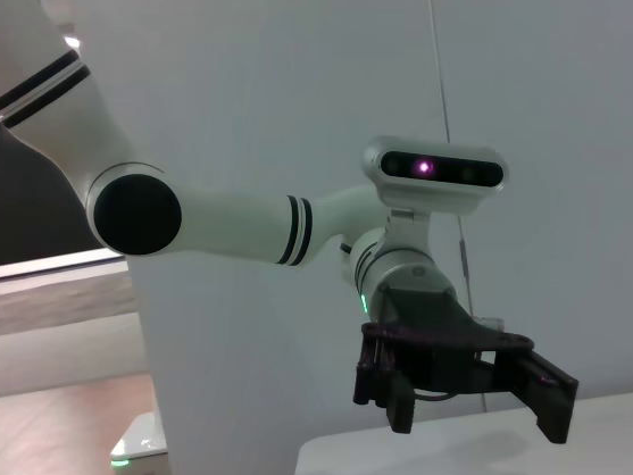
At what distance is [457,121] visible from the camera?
31.81 inches

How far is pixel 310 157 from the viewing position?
0.823 metres

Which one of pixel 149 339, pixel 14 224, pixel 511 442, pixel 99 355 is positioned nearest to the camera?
pixel 511 442

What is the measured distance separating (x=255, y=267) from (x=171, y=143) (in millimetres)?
179

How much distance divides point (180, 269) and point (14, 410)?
145.15 inches

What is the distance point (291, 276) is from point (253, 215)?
0.316m

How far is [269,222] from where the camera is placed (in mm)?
546

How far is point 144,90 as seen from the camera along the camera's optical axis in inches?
32.20

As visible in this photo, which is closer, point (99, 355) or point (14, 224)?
point (99, 355)

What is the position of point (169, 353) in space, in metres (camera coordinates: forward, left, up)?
(0.869, 0.183, -0.146)

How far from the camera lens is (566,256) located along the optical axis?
0.828 m

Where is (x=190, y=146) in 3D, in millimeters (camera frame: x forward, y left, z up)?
(826, 150, 109)

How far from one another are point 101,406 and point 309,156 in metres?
3.439

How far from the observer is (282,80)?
80.9cm

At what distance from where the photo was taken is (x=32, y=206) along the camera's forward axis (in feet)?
19.211

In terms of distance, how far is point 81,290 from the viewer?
624.8 cm

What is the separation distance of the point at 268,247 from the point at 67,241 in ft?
19.020

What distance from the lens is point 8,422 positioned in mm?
3853

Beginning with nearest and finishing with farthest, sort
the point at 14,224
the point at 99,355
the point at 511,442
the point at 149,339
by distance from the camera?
the point at 511,442, the point at 149,339, the point at 99,355, the point at 14,224

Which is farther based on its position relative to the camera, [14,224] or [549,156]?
[14,224]

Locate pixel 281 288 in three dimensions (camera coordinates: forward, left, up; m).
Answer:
(0.850, 0.044, -0.063)

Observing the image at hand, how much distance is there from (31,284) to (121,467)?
456.0cm

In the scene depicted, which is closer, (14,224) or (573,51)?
(573,51)
